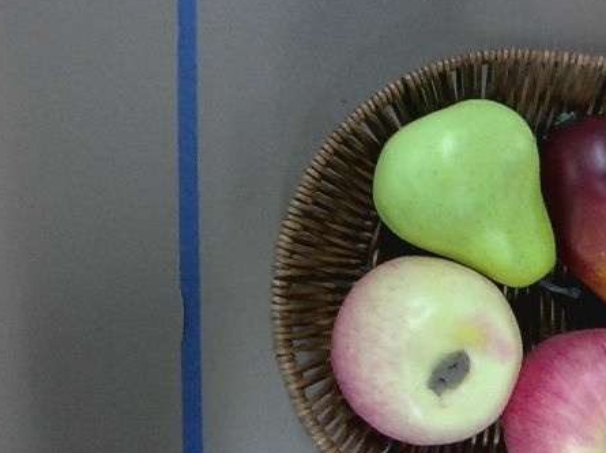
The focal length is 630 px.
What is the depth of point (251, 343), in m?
0.324
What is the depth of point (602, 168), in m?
0.280
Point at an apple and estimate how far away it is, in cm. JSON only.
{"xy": [602, 421], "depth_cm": 25.3}
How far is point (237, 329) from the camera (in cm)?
32.4
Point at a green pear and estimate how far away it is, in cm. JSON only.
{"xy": [456, 173], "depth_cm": 26.1}
